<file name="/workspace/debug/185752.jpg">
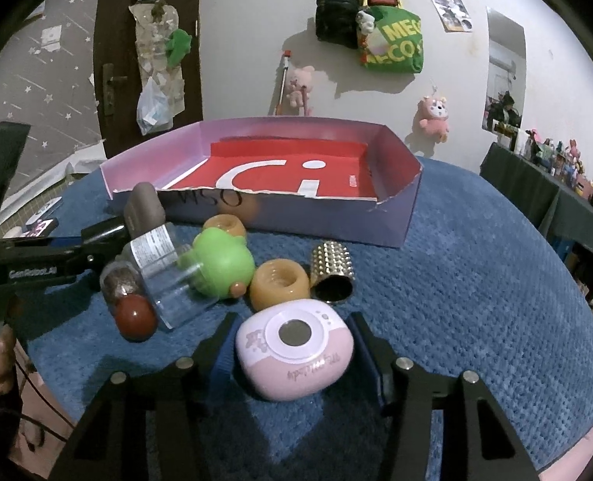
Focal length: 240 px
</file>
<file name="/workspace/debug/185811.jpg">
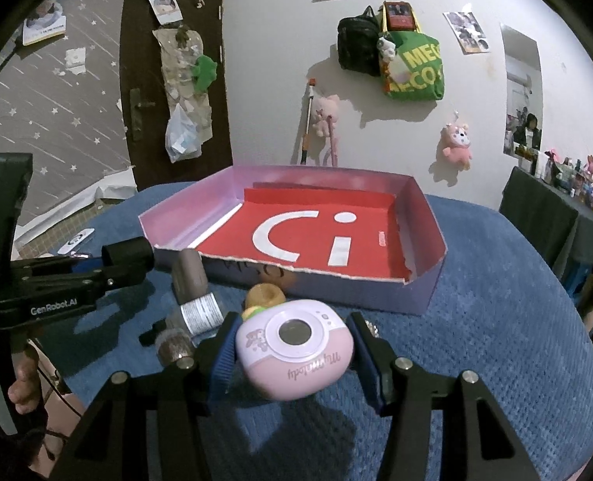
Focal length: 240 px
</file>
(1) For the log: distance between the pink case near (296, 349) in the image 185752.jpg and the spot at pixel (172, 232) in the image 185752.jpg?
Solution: Straight line: 4.9 inches.
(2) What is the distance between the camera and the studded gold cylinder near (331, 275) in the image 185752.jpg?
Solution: Close to 4.8 inches.
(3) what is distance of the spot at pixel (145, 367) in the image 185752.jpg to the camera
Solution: The depth is 3.7 inches.
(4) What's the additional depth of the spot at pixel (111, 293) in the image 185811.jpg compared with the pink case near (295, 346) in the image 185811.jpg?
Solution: Around 5.3 inches, I think.
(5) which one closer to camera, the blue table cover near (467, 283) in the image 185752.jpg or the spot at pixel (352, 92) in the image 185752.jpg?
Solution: The blue table cover near (467, 283) in the image 185752.jpg is closer to the camera.
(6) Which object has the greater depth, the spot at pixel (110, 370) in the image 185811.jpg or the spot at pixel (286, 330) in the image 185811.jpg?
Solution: The spot at pixel (110, 370) in the image 185811.jpg sits farther back.
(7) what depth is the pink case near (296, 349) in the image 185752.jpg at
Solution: I'd say 3.4 inches.
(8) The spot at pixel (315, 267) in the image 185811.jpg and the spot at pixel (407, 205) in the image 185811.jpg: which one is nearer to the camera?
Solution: The spot at pixel (315, 267) in the image 185811.jpg is the nearer one.
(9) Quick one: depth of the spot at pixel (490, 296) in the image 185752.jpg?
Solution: The spot at pixel (490, 296) in the image 185752.jpg sits about 5.2 inches away.
